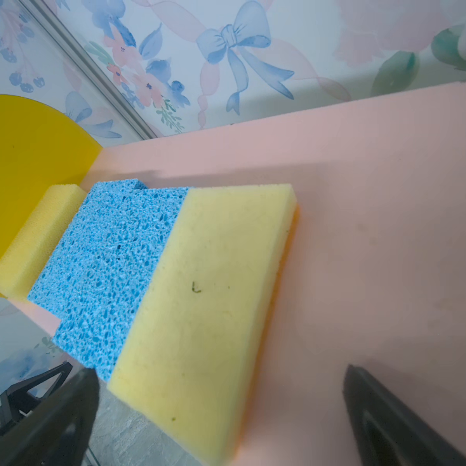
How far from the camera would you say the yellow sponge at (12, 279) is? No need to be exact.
23 cm
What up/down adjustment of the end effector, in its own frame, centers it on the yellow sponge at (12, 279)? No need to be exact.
Down 5 cm
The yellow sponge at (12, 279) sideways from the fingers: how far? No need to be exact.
Left 19 cm
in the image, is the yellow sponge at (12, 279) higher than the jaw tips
Yes
